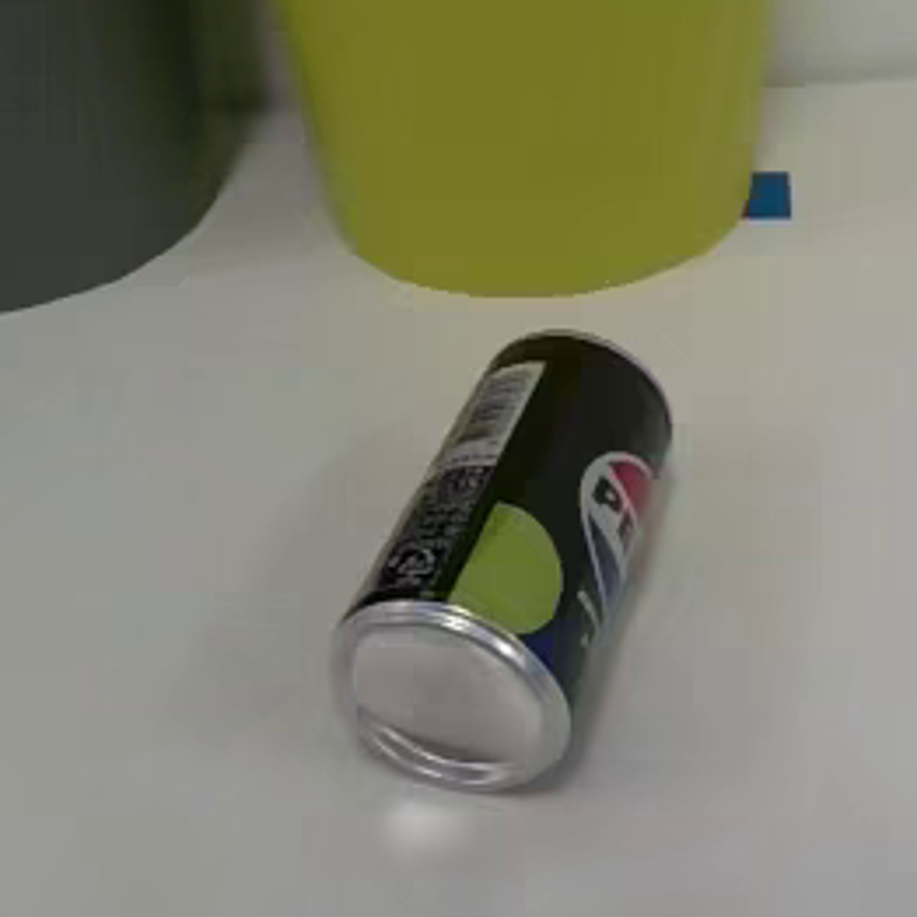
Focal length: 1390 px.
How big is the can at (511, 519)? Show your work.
Physical size ~ 11.3 cm
Edge pixels: (423, 774), (575, 334)
Size in pixels = sqrt((575 - 423)**2 + (774 - 334)**2) = 466 px
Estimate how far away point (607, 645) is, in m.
0.329
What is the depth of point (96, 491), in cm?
40.0
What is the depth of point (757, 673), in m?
0.316
